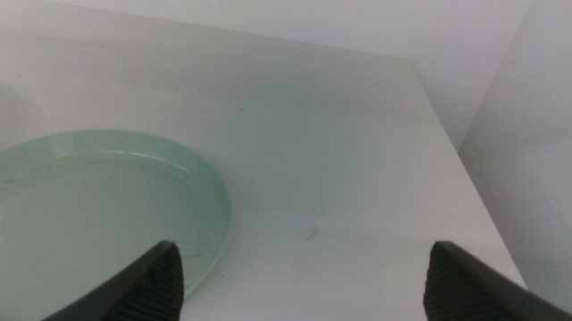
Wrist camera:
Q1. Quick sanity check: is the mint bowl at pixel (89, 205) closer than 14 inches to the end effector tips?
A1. yes

